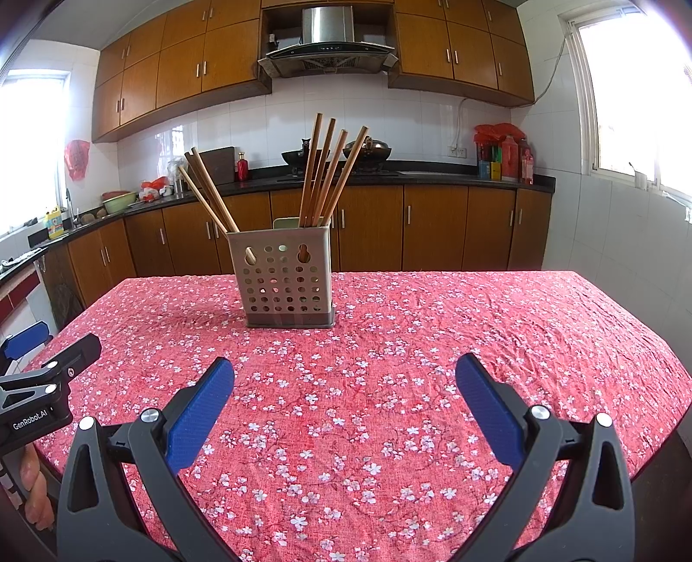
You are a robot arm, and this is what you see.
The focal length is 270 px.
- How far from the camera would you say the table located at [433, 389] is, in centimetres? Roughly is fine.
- 26 centimetres
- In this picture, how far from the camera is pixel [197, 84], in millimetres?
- 1234 millimetres
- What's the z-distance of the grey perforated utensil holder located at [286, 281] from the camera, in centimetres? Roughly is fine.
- 35 centimetres
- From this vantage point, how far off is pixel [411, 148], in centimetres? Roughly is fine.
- 185 centimetres
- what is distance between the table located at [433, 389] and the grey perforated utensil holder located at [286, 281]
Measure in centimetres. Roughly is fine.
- 22 centimetres
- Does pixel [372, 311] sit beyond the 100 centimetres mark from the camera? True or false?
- false
